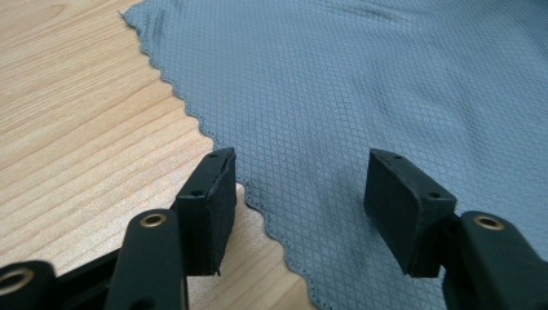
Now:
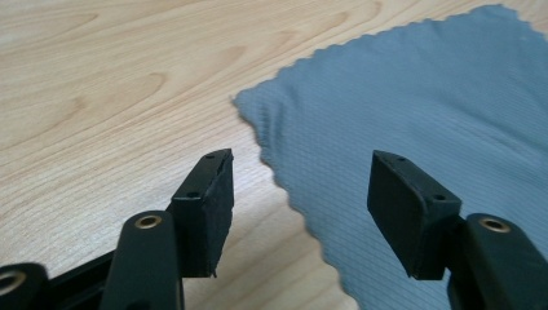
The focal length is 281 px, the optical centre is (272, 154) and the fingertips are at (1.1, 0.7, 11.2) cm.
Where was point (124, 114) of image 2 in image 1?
[22, 35]
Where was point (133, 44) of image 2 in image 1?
out of view
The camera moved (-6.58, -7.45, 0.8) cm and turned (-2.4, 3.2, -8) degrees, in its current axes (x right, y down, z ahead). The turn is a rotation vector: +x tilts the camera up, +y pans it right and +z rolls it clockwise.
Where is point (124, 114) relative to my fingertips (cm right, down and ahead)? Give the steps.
In image 1: (22, 35)
Lens distortion: small
With the camera's turn undone = (22, 35) rotated by (2.4, -3.2, 8) degrees = (8, -24)
Disparity in y = -24 - 114 = -138 px
Pixels from centre = -24 - 154 = -178 px
Depth = (focal length * move down - pixels from centre * move ahead) / disparity = (281 * (-7.45) - (-178) * 0.8) / (-138) = (-2093.45 - (-142.4)) / (-138) = -1951.05 / (-138) = 14.1 cm
Right of the camera = (x - centre x) * depth / focal length = (124 - 272) * 14.1 / 281 = -7.4 cm
Down from the camera = (y - centre y) * depth / focal length = (114 - 154) * 14.1 / 281 = -2.0 cm
Offset = (right, down, depth) - fingertips = (-7.4, -2.0, 14.1) - (1.1, 0.7, 11.2) = (-8.5, -2.7, 2.9) cm
Would closing now pinch that exact spot? no
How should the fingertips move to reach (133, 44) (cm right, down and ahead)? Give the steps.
In image 1: out of view, so can't triangulate
Estimated depth ≈ 16.2 cm
Right of the camera = (x - centre x) * depth / focal length = (133 - 272) * 16.2 / 281 = -8.0 cm
Down from the camera = (y - centre y) * depth / focal length = (44 - 154) * 16.2 / 281 = -6.3 cm
Offset = (right, down, depth) - fingertips = (-8.0, -6.3, 16.2) - (1.1, 0.7, 11.2) = (-9.1, -7.0, 5.0) cm
Would closing now pinch that exact spot? no
